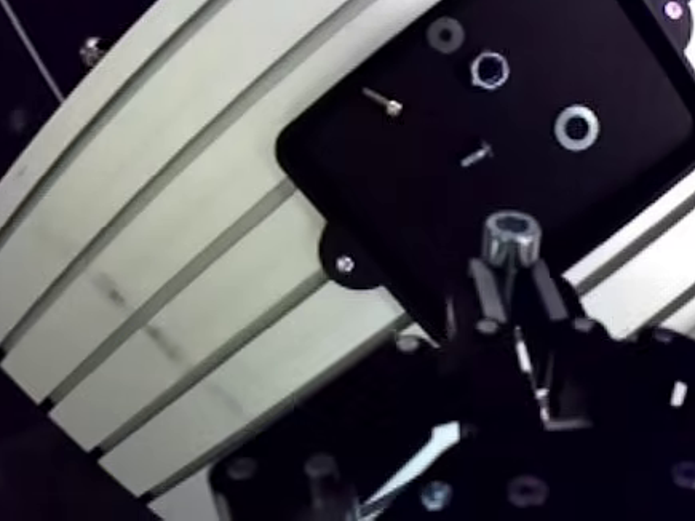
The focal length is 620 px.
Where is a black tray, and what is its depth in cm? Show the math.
Pixel: (413, 184)
Endpoints: (417, 19), (595, 247)
Span in pixels = sqrt((595 - 417)^2 + (247 - 19)^2) = 289 px
True span: about 15.1 cm
Depth = focal length * true span / span in pixels = 620 * 15.1 / 289 = 32.4 cm
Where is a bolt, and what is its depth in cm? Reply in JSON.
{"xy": [512, 240], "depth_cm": 16.4}
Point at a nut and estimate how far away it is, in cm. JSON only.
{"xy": [488, 71], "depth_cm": 29.9}
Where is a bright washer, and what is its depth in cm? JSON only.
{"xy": [579, 125], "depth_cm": 30.9}
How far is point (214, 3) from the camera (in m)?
0.30
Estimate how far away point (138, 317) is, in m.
0.35
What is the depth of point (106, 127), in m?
0.31
